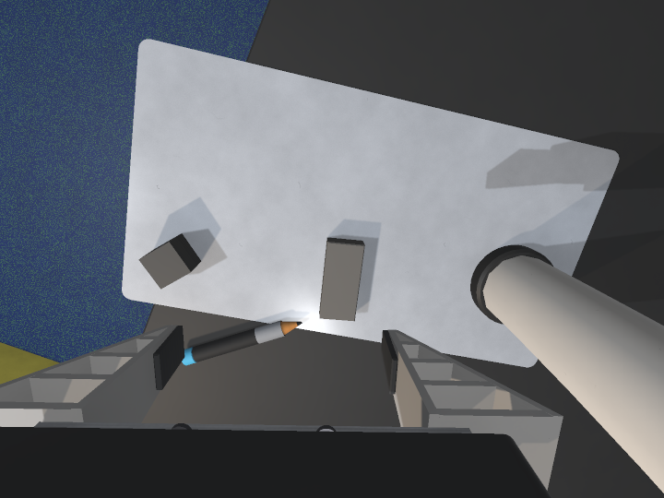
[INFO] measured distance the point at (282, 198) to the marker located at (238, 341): 16.6 centimetres
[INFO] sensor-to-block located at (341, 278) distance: 39.6 centimetres
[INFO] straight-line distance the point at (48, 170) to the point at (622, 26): 134.4 centimetres
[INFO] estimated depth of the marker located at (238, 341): 41.4 centimetres
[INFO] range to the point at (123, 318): 124.6 centimetres
